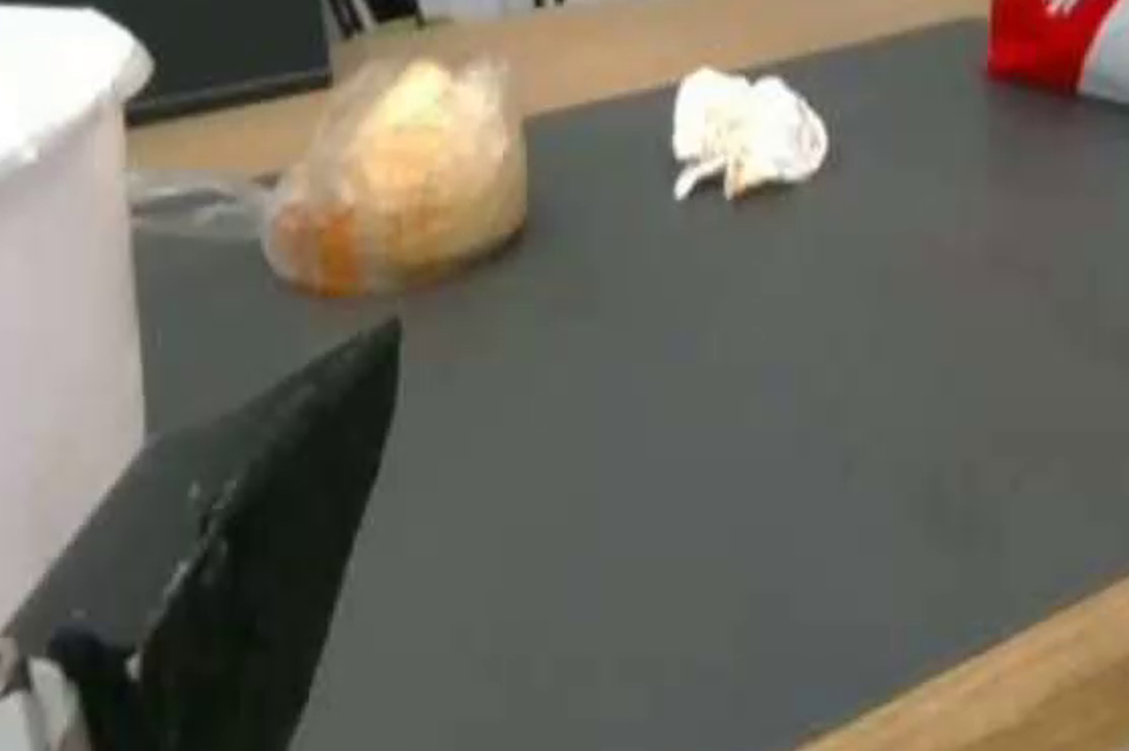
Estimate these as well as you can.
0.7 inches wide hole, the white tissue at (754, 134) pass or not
No
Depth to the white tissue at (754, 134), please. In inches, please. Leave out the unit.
16.7
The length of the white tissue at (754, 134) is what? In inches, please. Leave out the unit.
2.6
